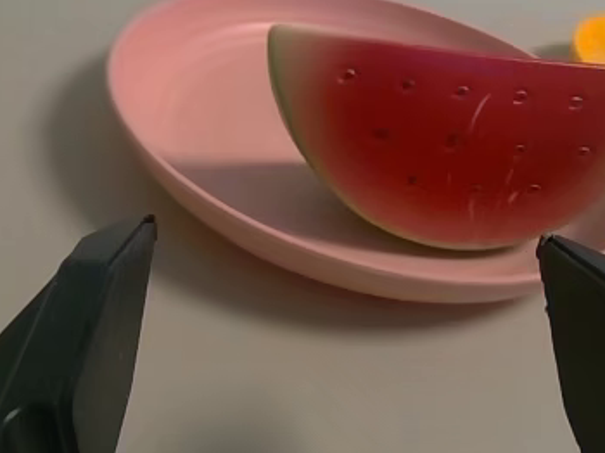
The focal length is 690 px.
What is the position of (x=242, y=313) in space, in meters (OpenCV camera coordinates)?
(-0.017, 0.025, 0.200)

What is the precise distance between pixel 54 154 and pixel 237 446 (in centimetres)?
12.9

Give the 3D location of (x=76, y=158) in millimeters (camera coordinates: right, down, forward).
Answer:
(-79, -24, 239)

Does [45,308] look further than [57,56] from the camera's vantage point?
No

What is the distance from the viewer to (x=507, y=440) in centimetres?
17.4

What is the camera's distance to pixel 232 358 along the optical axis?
18.7cm

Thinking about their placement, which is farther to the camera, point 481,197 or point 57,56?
point 57,56

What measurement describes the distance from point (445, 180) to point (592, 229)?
0.062m

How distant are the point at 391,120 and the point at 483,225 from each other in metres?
0.049

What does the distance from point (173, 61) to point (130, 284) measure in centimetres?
18.3

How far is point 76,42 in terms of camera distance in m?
0.303

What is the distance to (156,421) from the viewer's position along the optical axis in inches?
6.62

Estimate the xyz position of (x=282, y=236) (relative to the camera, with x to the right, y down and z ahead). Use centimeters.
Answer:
(-0.6, 0.3, 18.9)

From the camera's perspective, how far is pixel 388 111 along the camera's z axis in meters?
0.189

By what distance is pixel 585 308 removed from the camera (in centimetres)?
10.9

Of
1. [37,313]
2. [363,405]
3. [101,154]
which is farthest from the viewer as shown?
[101,154]

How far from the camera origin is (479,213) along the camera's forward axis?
212mm

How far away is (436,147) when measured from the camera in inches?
7.72

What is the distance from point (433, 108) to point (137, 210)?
99 millimetres

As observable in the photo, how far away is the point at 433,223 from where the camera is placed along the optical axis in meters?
0.214

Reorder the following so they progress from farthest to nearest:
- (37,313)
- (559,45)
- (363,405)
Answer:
(559,45)
(363,405)
(37,313)

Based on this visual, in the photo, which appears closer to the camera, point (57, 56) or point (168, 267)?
point (168, 267)

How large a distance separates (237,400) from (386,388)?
0.040 metres
